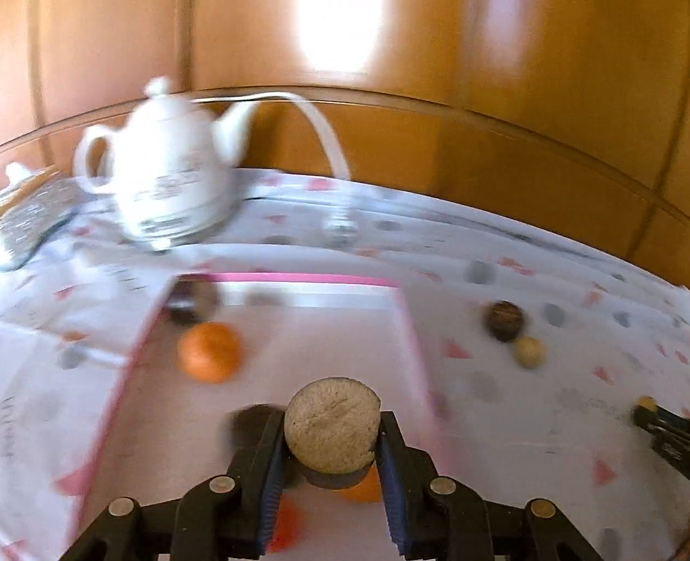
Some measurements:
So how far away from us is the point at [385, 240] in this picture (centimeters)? About 39.2 centimeters
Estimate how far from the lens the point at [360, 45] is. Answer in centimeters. About 36.3 centimeters
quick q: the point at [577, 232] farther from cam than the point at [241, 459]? Yes
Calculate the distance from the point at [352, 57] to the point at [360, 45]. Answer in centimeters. About 2.0 centimeters
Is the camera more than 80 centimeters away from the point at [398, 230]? No
